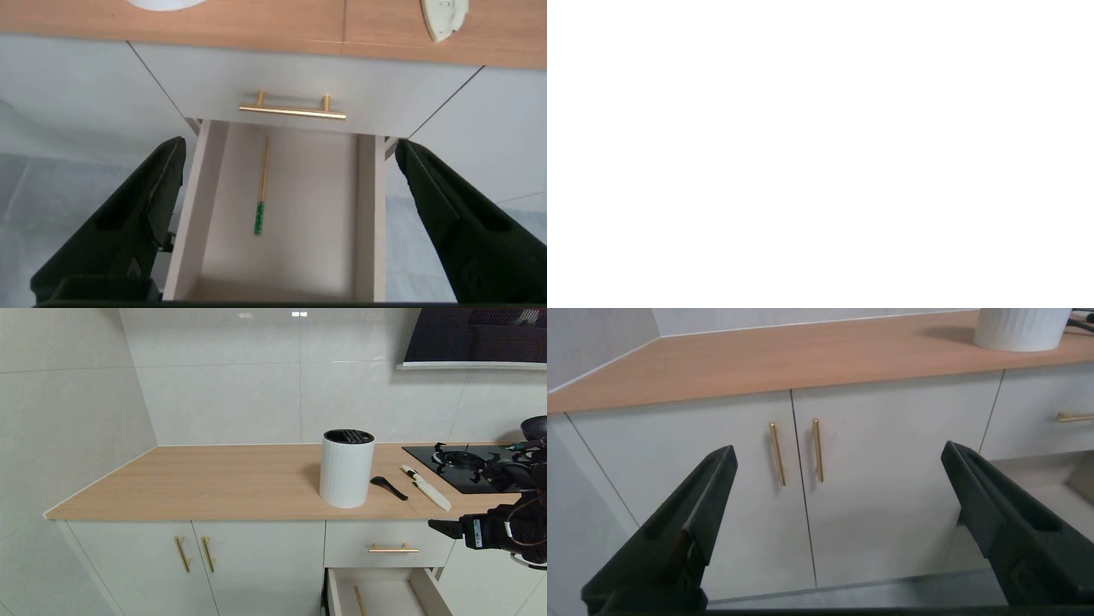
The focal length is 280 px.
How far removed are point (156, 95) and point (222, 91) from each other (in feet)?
0.393

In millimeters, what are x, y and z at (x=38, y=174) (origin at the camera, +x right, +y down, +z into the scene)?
(-946, 80, 1118)

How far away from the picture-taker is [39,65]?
41.5cm

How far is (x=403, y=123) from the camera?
1.604 feet

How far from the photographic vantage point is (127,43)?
349 millimetres

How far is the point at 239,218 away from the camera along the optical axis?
631 millimetres

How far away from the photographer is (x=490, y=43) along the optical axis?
29.5 cm

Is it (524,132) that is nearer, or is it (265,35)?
(265,35)

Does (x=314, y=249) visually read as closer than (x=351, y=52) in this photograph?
No

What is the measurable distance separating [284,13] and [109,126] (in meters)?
0.507

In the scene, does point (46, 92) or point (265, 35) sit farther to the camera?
point (46, 92)

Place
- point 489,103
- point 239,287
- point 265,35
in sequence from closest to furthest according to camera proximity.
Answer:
point 265,35 < point 489,103 < point 239,287

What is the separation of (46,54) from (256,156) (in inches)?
16.87

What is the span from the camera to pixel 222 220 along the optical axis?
24.74 inches

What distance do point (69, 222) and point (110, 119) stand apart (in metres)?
0.708

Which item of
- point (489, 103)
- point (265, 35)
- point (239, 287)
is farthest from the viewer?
point (239, 287)

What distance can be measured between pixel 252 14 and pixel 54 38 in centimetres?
26.0

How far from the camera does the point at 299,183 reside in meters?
0.656

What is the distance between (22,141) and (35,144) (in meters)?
0.034

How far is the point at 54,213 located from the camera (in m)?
1.066

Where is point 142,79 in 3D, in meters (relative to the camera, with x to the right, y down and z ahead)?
(-0.200, -0.114, 0.427)

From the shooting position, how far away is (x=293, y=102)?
45.0 centimetres

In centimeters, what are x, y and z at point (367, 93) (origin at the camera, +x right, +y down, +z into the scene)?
(14.1, -9.0, 41.1)
